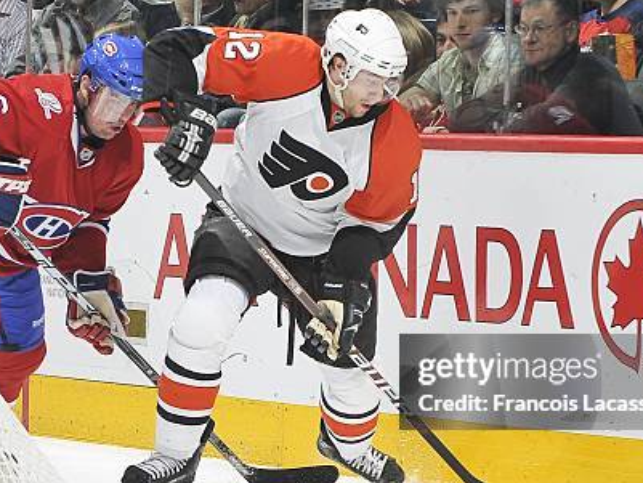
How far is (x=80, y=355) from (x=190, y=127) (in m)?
3.10

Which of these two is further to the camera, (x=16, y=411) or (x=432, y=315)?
(x=16, y=411)

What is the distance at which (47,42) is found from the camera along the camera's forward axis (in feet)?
44.2

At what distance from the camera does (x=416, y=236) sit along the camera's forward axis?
35.5 ft

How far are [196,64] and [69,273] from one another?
3.10ft

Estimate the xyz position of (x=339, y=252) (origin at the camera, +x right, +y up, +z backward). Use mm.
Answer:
(40, -26, -9969)

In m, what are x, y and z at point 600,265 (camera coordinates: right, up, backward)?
(0.65, -0.06, -10.09)

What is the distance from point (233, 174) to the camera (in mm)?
10360

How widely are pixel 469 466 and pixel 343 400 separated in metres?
0.39

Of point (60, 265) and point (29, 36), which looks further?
point (29, 36)

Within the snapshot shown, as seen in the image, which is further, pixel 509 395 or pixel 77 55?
pixel 77 55

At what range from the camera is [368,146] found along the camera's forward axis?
9.90m

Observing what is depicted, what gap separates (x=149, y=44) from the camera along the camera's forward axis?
9.93 meters

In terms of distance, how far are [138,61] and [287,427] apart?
1.97 m

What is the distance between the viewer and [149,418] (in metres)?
12.2

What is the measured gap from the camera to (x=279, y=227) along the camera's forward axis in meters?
10.2

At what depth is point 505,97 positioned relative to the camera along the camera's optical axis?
1084cm

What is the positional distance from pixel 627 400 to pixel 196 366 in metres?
1.00

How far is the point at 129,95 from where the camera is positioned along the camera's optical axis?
984cm

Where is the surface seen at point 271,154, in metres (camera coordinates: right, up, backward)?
(-0.11, 0.20, -10.06)

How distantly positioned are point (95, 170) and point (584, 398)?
1271mm
